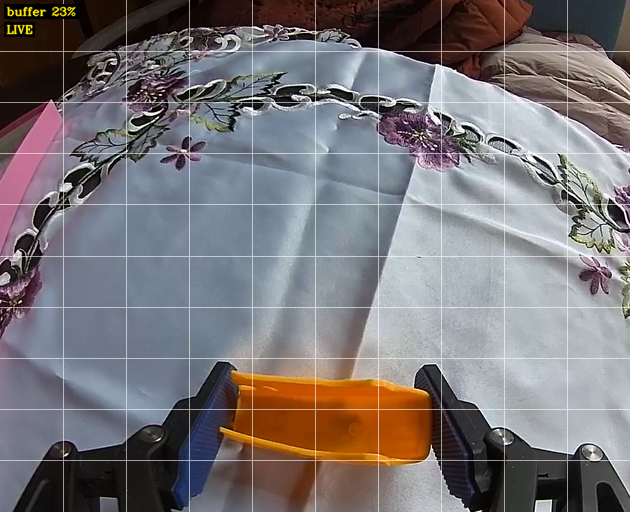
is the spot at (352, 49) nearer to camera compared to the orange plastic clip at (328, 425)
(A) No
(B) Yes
(A) No
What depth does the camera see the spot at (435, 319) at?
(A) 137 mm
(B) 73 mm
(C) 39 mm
(A) 137 mm
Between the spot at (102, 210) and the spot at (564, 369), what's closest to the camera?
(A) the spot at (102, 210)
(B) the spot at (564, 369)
(B) the spot at (564, 369)
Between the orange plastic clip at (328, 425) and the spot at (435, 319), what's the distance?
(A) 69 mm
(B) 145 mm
(A) 69 mm
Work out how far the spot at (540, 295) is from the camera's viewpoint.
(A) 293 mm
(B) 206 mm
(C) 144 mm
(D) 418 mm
(C) 144 mm
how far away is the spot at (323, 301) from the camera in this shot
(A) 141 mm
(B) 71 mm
(A) 141 mm
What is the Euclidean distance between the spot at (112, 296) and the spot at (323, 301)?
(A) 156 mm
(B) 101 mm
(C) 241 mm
(B) 101 mm
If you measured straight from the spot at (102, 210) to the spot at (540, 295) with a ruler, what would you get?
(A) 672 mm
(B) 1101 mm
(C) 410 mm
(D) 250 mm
(D) 250 mm
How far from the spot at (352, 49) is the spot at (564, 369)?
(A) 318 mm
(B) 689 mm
(A) 318 mm
